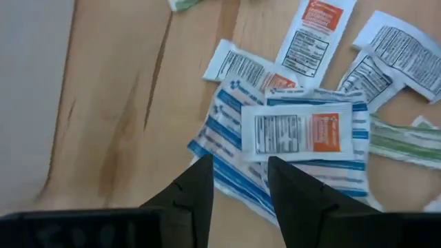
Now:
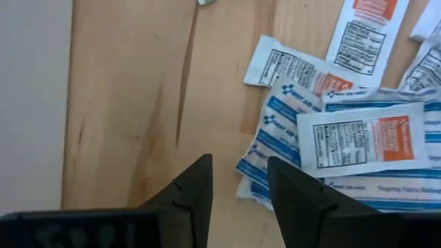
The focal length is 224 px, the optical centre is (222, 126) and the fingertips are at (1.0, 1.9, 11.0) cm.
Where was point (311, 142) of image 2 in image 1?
[252, 131]
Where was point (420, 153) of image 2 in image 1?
[346, 147]
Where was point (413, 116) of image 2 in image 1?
[343, 114]
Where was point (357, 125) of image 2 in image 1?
[293, 118]
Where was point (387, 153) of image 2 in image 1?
[317, 145]
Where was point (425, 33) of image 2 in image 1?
[363, 43]
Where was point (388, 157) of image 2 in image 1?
[318, 148]
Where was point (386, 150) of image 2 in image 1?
[316, 142]
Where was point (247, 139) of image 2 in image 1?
[199, 124]
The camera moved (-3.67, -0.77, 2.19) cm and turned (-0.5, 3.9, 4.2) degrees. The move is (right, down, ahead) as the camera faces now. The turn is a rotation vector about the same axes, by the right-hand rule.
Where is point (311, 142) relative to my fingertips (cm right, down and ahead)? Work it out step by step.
Same point in image 1: (252, 131)
Lens distortion: small
Corrected for the turn = (252, 131) rotated by (0.5, -3.9, -4.2) degrees = (237, 127)
Shift in x = 237 - 311 = -74 px
Pixels from centre = 237 - 222 = 15 px
Depth = (focal length × move right - pixels from centre × move ahead) / shift = (224 × (-3.67) - 15 × 2.19) / (-74) = (-822.08 - 32.85) / (-74) = -854.93 / (-74) = 11.6 cm
Right of the camera = (x - centre x) × depth / focal length = (311 - 222) × 11.6 / 224 = 4.6 cm
Down from the camera = (y - centre y) × depth / focal length = (142 - 126) × 11.6 / 224 = 0.8 cm
Offset = (right, down, depth) - fingertips = (4.6, 0.8, 11.6) - (1.0, 1.9, 11.0) = (3.6, -1.1, 0.6) cm
Between the fingers? maybe
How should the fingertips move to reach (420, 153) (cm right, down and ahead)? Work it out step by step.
Same point in image 1: (346, 147)
Lens distortion: small
Corrected for the turn = (346, 147) rotated by (0.5, -3.9, -4.2) degrees = (328, 136)
Shift in x = 328 - 420 = -92 px
Pixels from centre = 328 - 222 = 106 px
Depth = (focal length × move right - pixels from centre × move ahead) / shift = (224 × (-3.67) - 106 × 2.19) / (-92) = (-822.08 - 232.14) / (-92) = -1054.22 / (-92) = 11.5 cm
Right of the camera = (x - centre x) × depth / focal length = (420 - 222) × 11.5 / 224 = 10.2 cm
Down from the camera = (y - centre y) × depth / focal length = (153 - 126) × 11.5 / 224 = 1.4 cm
Offset = (right, down, depth) - fingertips = (10.2, 1.4, 11.5) - (1.0, 1.9, 11.0) = (9.2, -0.5, 0.5) cm
Between the fingers? no
